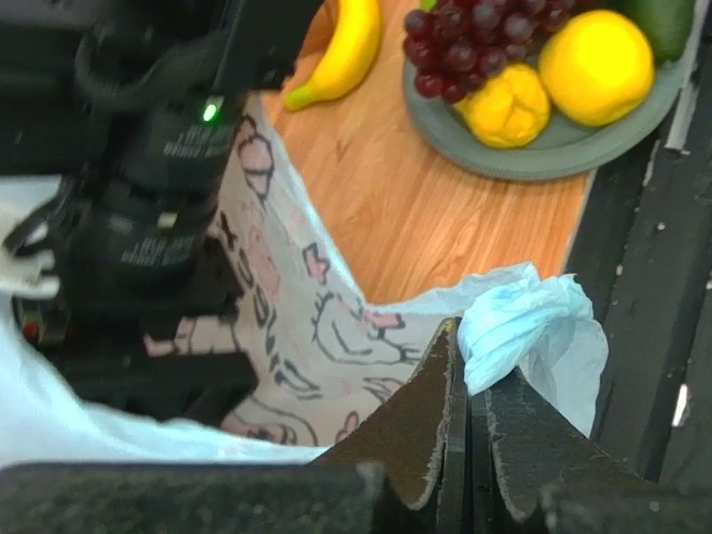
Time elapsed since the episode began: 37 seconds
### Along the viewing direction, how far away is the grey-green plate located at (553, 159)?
0.500 m.

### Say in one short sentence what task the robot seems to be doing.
The robot seems to be holding open or handling a printed plastic bag near some fruit.

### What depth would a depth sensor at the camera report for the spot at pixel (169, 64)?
0.267 m.

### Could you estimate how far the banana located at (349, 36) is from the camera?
0.590 m.

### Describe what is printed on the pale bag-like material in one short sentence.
It has dark-outlined cartoon drawings with pink accents and some lettering.

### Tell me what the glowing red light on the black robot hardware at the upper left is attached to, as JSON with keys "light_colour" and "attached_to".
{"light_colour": "green, not red", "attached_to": "a black cylindrical part of the robot hardware"}

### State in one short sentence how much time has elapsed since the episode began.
37 seconds have elapsed since the episode began.

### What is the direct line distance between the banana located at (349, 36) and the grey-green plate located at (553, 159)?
0.207 m.

